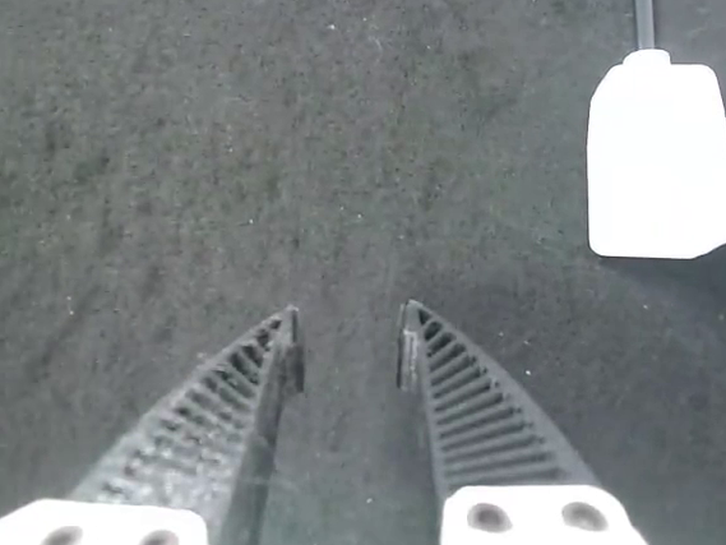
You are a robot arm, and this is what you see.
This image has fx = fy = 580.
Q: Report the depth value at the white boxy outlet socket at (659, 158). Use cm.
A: Approximately 13.9 centimetres
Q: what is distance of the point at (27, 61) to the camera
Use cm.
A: Approximately 18.8 centimetres
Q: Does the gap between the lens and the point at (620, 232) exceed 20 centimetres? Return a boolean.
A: False
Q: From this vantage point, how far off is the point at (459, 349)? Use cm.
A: Approximately 11.9 centimetres
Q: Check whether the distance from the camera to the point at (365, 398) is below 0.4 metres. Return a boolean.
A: True
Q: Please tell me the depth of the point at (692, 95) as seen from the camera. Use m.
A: Approximately 0.136 metres
